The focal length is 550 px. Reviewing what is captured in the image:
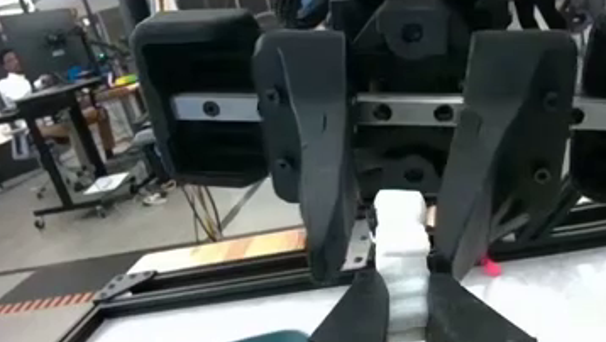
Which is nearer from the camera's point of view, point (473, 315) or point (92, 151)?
point (473, 315)

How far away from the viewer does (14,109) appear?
155.13 inches

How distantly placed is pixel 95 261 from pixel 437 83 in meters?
3.423

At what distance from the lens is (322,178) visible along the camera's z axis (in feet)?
0.479

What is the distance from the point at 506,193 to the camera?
157mm

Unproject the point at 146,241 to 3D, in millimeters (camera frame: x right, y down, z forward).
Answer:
(-933, 429, 3389)

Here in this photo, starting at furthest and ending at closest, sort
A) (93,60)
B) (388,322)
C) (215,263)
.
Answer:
1. (93,60)
2. (215,263)
3. (388,322)

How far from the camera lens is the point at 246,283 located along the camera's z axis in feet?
2.031

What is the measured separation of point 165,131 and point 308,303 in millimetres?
393

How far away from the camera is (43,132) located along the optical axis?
4.424 m

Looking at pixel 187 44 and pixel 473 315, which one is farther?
pixel 187 44

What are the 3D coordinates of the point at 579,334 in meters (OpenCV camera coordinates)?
(0.215, 0.127, 0.399)

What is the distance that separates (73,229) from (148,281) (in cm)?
361.6

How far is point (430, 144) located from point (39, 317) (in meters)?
3.016

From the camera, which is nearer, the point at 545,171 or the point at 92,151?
the point at 545,171

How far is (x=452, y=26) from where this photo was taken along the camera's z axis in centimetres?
17.4

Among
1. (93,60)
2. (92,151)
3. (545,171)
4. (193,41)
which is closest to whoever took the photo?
(545,171)

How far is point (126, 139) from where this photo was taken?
501.7 centimetres

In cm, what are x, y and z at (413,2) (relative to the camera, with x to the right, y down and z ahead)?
(3.6, -5.4, 17.7)

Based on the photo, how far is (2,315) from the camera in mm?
2935

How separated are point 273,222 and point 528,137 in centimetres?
304.4

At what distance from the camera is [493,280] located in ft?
1.642

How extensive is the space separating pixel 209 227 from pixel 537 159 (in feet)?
3.449
